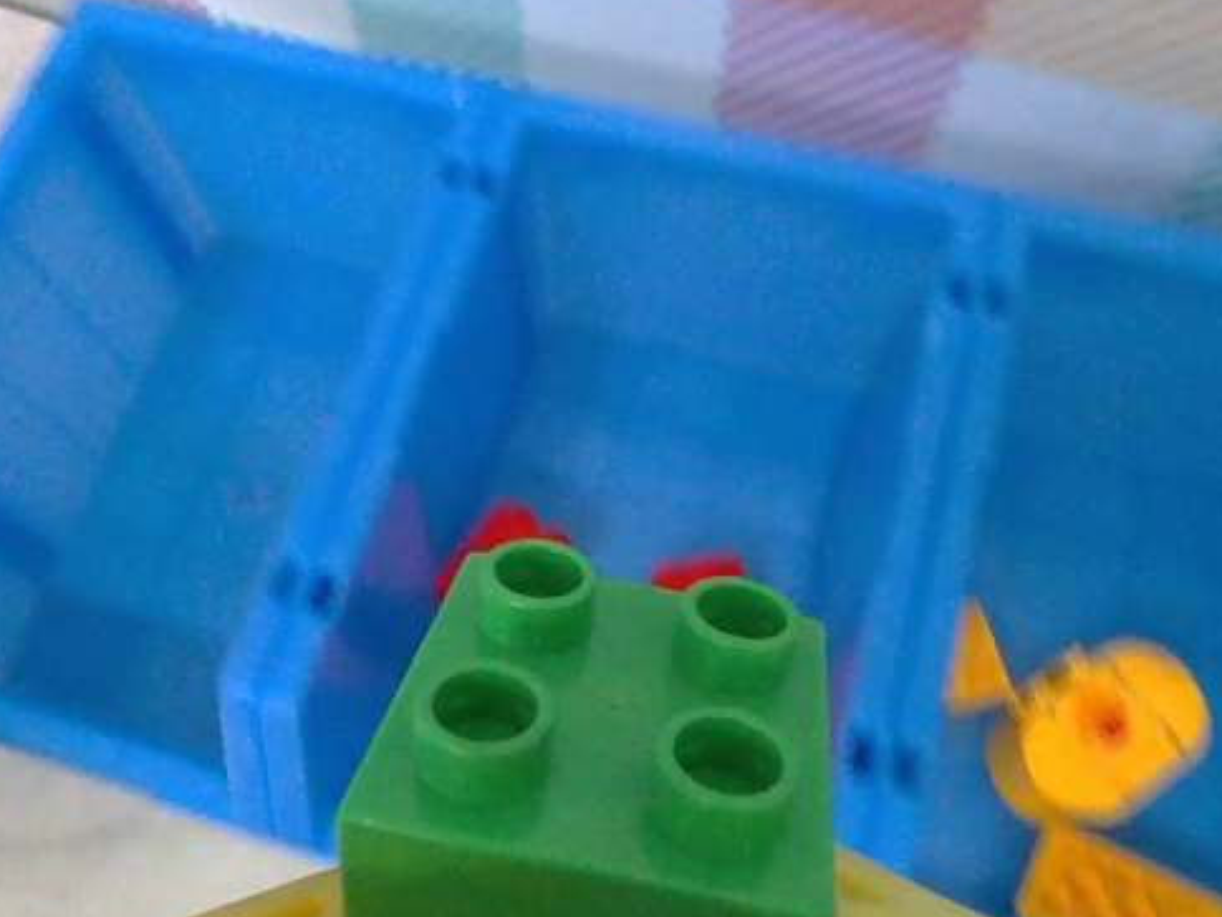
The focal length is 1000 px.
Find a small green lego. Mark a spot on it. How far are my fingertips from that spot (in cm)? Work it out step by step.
Where the fingertips would meet: at (554, 913), depth: about 9.3 cm
Small green lego: at (587, 814), depth: about 6.3 cm
Forward = object depth - fingertip depth = 6.3 - 9.3 = -3.0 cm
Right of the fingertips: about 0.2 cm
Down from the fingertips: about -1.8 cm
Total distance = sqrt(forward^2 + right^2 + down^2) = sqrt((-3.0)^2 + 0.2^2 + (-1.8)^2) = 3.5 cm
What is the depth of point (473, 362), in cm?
32.0
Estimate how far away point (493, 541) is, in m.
0.342
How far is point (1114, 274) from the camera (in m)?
0.281
